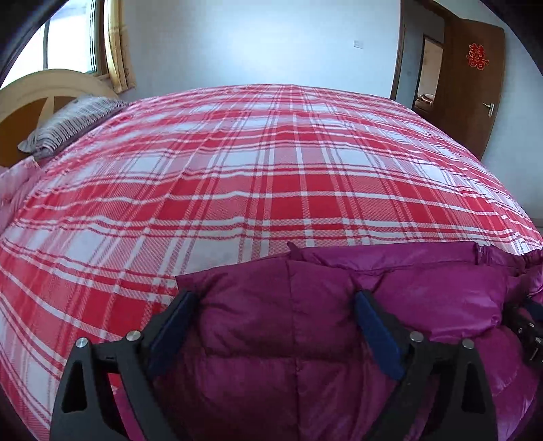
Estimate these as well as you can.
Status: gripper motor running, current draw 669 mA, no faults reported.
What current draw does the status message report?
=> 669 mA
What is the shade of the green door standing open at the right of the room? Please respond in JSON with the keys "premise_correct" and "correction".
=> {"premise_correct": false, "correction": "The open door is brown, not green."}
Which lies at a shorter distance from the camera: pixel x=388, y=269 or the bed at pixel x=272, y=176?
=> pixel x=388, y=269
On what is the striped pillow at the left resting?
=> The striped pillow is resting on the bed.
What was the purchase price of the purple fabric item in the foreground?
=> The photo cannot show that.
